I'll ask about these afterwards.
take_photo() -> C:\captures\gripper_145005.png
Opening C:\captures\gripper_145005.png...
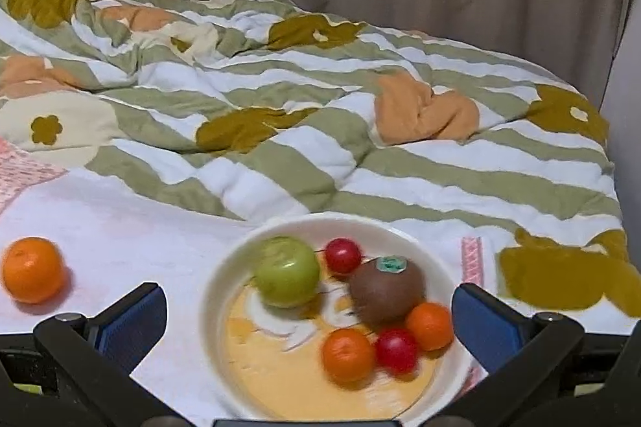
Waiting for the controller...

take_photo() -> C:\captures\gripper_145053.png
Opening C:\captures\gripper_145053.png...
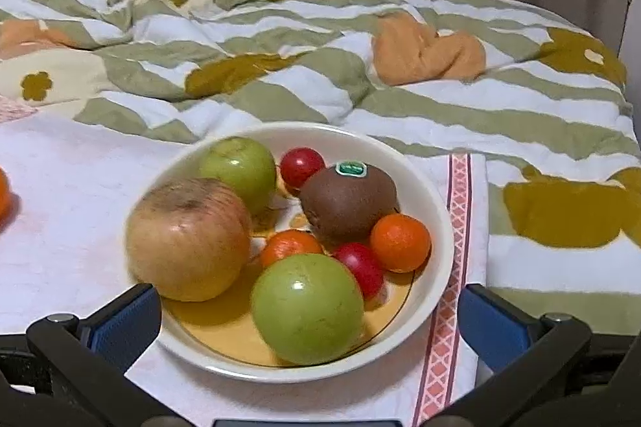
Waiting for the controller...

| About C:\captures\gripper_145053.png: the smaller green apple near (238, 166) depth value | 298 millimetres. |
